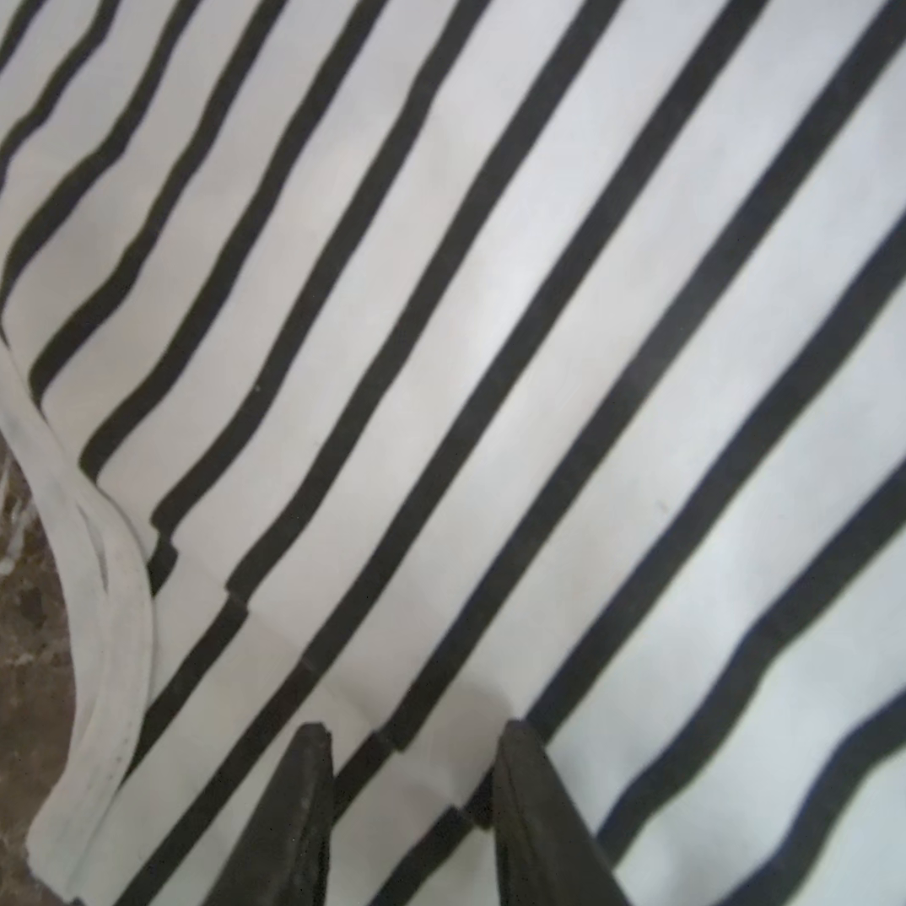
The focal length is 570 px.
1. What's the sideways correction so the jaws line up with the cloth @ x=585, y=328 in centimetres? Answer in a sentence.
With respect to the gripper tips, the lateral displacement of the cloth @ x=585, y=328 is 2.8 cm right.
2. What's the along-axis gap between the gripper tips and the cloth @ x=585, y=328 in centimetres? Answer in a sentence.
In the pointing direction, the distance still to close between the jaws and the cloth @ x=585, y=328 is 2.7 cm.
